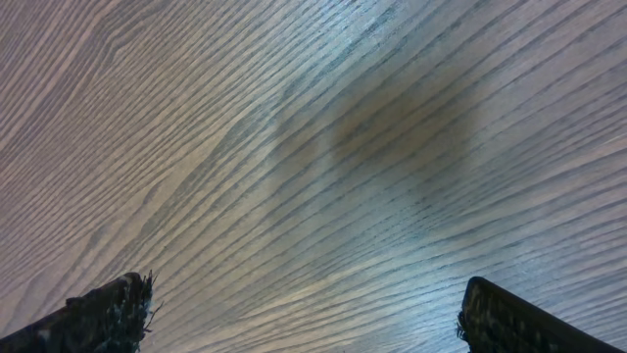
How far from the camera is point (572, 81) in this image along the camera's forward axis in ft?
0.511

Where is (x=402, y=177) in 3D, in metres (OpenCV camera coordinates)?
(0.054, 0.002, 0.188)

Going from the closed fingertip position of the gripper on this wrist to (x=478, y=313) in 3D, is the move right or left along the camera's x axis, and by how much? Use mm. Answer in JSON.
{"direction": "right", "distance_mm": 46}

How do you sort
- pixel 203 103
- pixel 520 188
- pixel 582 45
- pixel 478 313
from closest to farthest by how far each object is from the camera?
1. pixel 478 313
2. pixel 582 45
3. pixel 520 188
4. pixel 203 103

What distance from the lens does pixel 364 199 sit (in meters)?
0.198

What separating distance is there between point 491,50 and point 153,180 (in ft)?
0.742

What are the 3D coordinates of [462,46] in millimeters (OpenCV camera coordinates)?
(78, -66, 162)

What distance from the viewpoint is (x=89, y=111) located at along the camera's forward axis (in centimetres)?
22.3

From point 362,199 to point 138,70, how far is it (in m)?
0.167

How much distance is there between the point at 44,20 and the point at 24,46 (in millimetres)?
28

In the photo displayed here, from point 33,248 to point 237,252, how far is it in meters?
0.197

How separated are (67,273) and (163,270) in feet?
0.333

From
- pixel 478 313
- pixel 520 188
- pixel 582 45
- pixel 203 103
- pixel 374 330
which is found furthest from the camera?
pixel 374 330

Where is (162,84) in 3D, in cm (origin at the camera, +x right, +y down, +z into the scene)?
(-9.6, -5.8, 20.4)

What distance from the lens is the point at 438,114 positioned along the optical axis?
17.4cm

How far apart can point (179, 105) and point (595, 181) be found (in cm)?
24.4

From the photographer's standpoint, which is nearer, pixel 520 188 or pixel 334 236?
pixel 520 188

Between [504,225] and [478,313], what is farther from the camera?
[504,225]

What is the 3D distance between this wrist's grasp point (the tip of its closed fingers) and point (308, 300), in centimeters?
14.6

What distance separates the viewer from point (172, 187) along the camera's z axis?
22.6 centimetres

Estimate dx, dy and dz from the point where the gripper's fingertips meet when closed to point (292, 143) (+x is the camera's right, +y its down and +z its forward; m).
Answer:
(-0.011, -0.054, 0.102)

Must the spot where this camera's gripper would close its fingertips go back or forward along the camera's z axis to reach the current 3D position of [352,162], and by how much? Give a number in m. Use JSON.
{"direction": "forward", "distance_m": 0.098}

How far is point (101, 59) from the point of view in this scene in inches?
8.20

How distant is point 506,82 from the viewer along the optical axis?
0.162 metres

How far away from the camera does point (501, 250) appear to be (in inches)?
7.42

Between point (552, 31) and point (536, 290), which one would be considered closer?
point (552, 31)

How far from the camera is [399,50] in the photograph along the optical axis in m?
0.169
